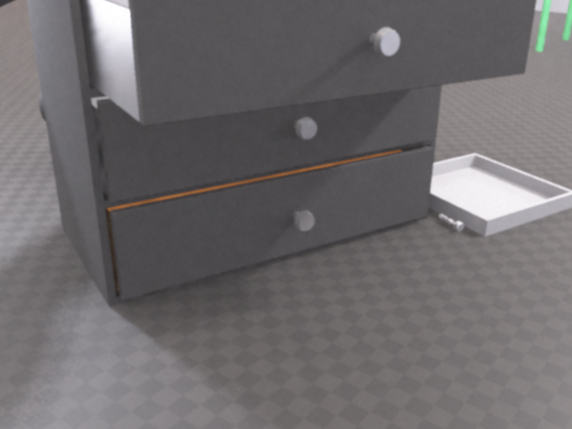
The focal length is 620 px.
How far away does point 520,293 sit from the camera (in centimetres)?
80.0

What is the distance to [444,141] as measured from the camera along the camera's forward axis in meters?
1.371

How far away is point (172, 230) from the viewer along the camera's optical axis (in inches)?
30.09

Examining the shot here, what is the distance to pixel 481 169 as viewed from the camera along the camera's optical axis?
120.6cm

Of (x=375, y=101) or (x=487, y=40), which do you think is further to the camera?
(x=375, y=101)

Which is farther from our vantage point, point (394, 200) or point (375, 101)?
point (394, 200)

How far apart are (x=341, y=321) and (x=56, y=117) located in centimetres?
44.6

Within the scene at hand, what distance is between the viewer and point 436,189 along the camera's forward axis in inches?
43.64

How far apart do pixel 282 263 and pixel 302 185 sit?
0.380 feet

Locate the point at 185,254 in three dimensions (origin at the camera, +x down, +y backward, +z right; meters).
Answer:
(0.050, -0.787, -0.124)

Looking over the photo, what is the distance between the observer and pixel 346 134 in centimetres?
84.5

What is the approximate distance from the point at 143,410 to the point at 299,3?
0.412 m

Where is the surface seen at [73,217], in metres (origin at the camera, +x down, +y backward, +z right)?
(0.004, -0.864, -0.288)

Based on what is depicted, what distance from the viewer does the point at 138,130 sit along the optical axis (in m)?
0.696

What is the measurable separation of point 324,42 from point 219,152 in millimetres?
215

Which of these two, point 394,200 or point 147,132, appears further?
point 394,200

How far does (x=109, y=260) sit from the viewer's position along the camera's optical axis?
29.54 inches
